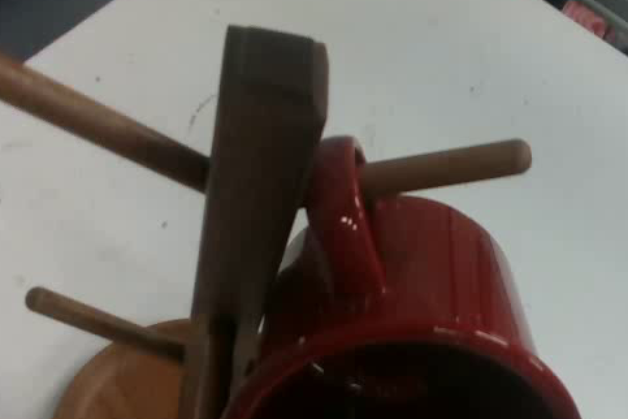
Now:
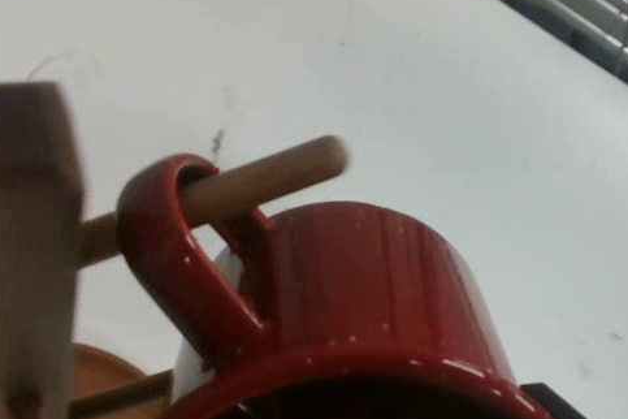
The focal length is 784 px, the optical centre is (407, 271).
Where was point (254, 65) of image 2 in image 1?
[392, 106]
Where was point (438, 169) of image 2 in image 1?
[559, 208]
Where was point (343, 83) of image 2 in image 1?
[473, 125]
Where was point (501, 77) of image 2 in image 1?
[621, 123]
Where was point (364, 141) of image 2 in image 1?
hidden
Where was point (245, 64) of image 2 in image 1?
[384, 104]
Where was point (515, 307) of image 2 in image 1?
out of view
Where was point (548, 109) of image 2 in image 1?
out of view
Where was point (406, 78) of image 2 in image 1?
[531, 122]
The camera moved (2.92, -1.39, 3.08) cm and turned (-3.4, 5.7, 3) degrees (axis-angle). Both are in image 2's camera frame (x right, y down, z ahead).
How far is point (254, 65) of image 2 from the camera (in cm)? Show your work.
In image 1: (392, 106)
Lens distortion: small
Corrected for the turn = (392, 106) rotated by (3.4, -5.7, -3) degrees = (303, 58)
Shift in x = 303 − 254 = 49 px
Pixels from centre = 303 − 407 = -104 px
Depth = (focal length × move right − pixels from centre × move ahead) / shift = (784 × 2.92 − (-104) × 3.08) / 49 = (2289.28 − (-320.32)) / 49 = 2609.6 / 49 = 53.3 cm
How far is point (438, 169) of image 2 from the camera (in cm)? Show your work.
In image 1: (559, 208)
Lens distortion: small
Corrected for the turn = (559, 208) rotated by (3.4, -5.7, -3) degrees = (475, 156)
Shift in x = 475 − 438 = 37 px
Pixels from centre = 475 − 407 = 68 px
Depth = (focal length × move right − pixels from centre × move ahead) / shift = (784 × 2.92 − 68 × 3.08) / 37 = (2289.28 − 209.44) / 37 = 2079.84 / 37 = 56.2 cm
